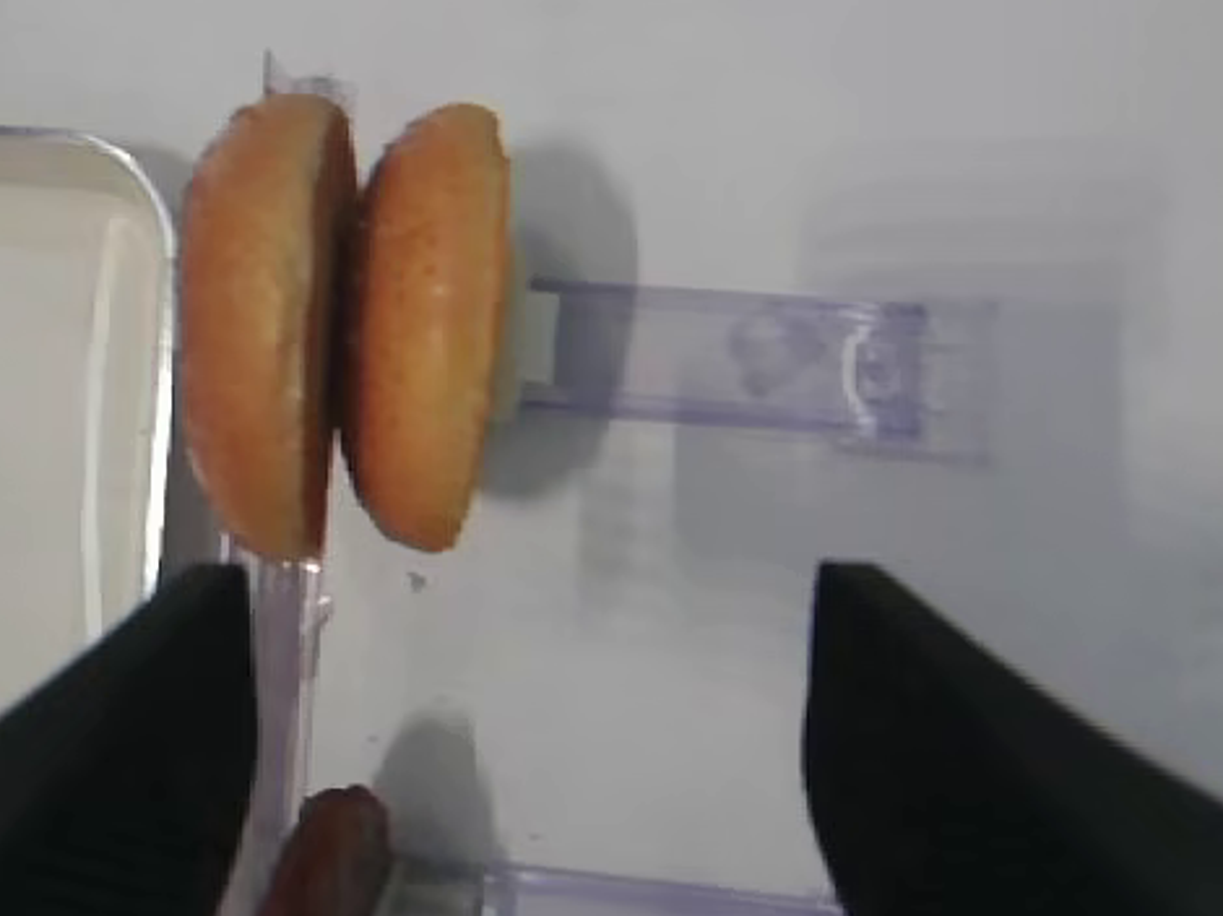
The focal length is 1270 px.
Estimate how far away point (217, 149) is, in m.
0.23
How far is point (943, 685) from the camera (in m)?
0.09
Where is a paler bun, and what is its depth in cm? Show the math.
Position in the image: (274, 186)
Edges: (237, 542), (282, 94)
Apparent size = √((282 - 237)² + (542 - 94)²) = 450 px
Real size ≈ 8.4 cm
Depth = focal length × real size / apparent size = 1270 × 8.4 / 450 = 23.7 cm
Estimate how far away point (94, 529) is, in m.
0.33
